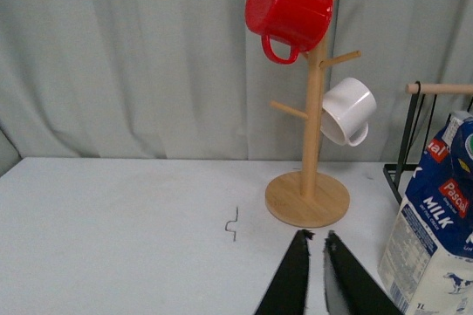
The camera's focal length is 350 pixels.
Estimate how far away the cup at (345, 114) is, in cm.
47.7
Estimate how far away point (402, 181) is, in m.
0.572
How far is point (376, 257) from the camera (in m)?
0.432
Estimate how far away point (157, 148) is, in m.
0.596
